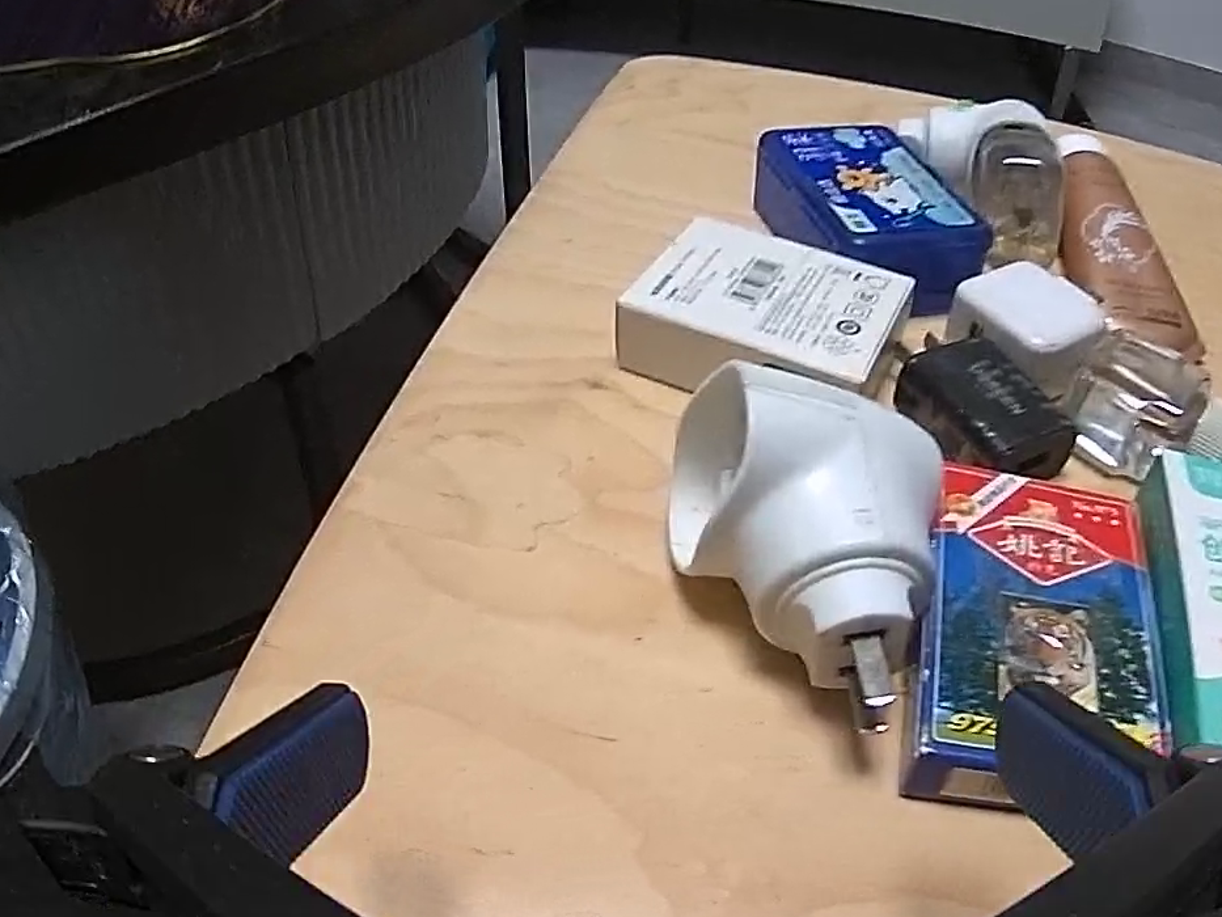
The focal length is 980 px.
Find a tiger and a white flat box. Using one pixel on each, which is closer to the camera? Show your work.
Tiger: at (1044, 624), depth ~ 21.0 cm
White flat box: at (762, 303), depth ~ 28.2 cm
Depths: 21.0 < 28.2
Answer: tiger
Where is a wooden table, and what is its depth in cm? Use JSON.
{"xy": [481, 493], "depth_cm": 25.5}
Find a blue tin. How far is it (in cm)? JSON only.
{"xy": [867, 198], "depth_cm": 32.1}
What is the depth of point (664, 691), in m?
0.215
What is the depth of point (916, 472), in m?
0.212
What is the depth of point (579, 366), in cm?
29.6
